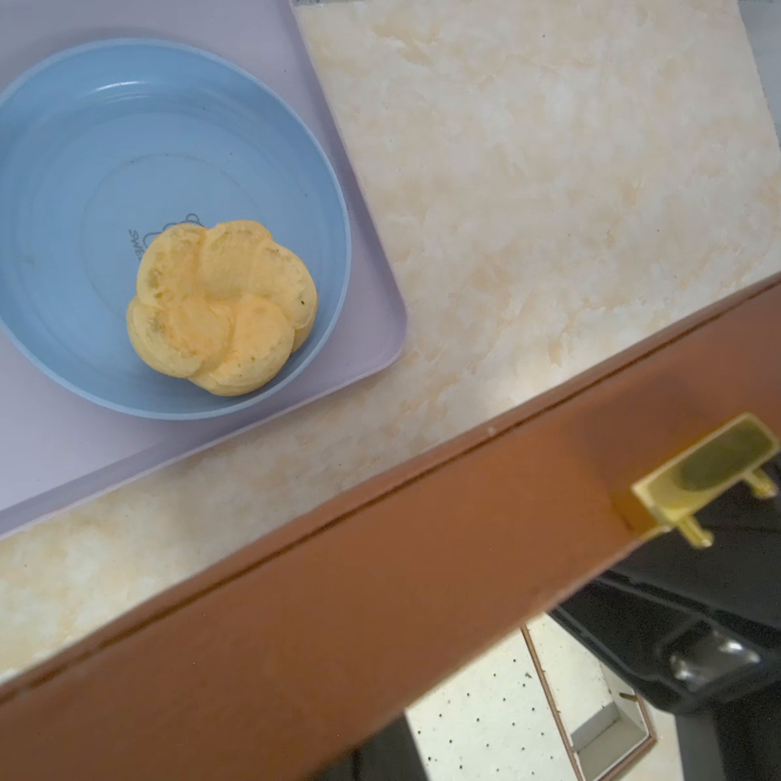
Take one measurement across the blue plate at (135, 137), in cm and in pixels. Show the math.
Physical span: about 19.2 cm
Opposite edges: (9, 333), (303, 123)
Span in pixels = sqrt((303 - 9)^2 + (333 - 123)^2) = 361 px
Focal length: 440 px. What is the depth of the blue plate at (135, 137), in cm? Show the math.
Depth = focal length * physical span / span in pixels = 440 * 19.2 / 361 = 23.4 cm
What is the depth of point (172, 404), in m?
0.234
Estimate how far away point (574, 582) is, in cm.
8.0
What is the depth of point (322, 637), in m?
0.067
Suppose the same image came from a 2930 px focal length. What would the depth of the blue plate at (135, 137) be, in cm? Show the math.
Depth = focal length * physical span / span in pixels = 2930 * 19.2 / 361 = 155.8 cm
